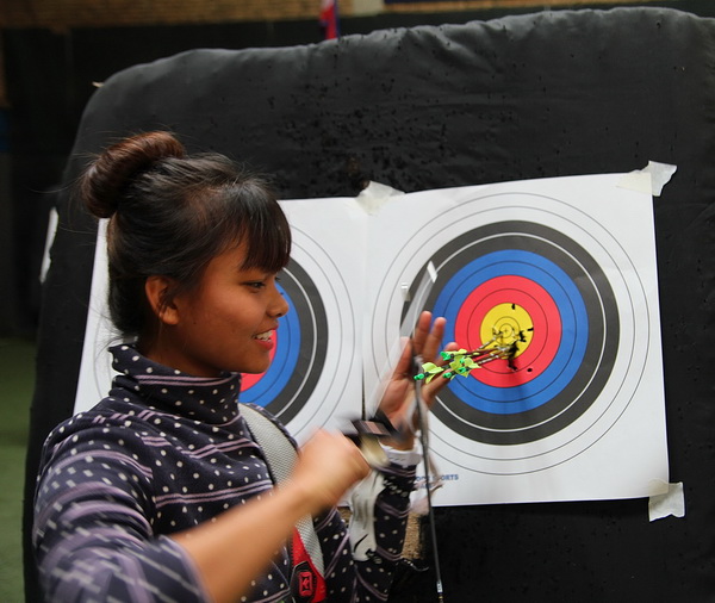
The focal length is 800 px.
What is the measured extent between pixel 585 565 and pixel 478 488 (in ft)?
0.58

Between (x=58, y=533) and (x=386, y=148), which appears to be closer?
(x=58, y=533)

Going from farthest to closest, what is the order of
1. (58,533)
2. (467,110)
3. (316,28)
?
(316,28)
(467,110)
(58,533)

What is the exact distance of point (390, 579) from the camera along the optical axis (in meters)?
1.06

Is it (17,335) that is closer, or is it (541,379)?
(541,379)

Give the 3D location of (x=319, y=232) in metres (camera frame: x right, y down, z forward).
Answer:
(-0.06, -0.11, 1.31)

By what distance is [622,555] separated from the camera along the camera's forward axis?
1.08 m

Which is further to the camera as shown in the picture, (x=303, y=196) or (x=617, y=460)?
(x=303, y=196)

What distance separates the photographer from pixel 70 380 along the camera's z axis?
1.35 meters

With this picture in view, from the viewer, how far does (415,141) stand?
1268 mm

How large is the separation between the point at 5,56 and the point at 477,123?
296cm

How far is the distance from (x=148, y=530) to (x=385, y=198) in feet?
2.40

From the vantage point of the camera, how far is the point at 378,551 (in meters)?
1.05

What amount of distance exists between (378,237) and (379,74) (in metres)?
0.26

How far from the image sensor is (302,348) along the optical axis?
1.30 m

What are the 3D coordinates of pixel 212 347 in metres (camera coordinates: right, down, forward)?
(-0.16, 0.05, 0.89)

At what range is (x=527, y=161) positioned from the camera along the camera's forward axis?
3.98 ft

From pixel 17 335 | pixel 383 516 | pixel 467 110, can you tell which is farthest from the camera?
pixel 17 335

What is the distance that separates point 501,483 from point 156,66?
927mm

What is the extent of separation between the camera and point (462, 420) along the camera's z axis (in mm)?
1193

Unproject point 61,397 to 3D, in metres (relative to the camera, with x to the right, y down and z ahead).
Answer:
(-0.50, 0.16, 1.35)

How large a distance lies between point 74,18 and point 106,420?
356 cm

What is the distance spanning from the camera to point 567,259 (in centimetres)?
119
